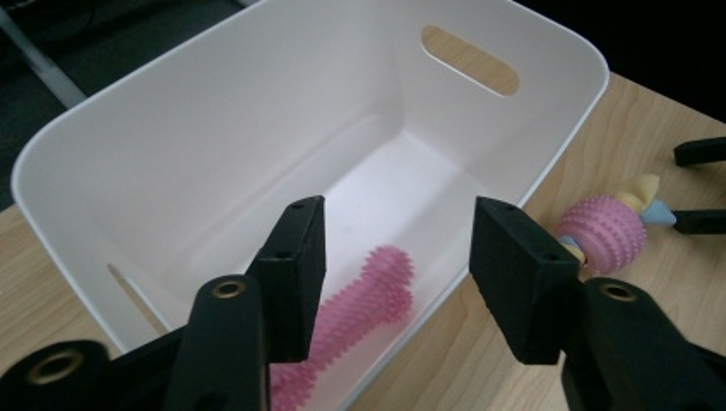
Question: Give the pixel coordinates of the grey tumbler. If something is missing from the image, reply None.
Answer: None

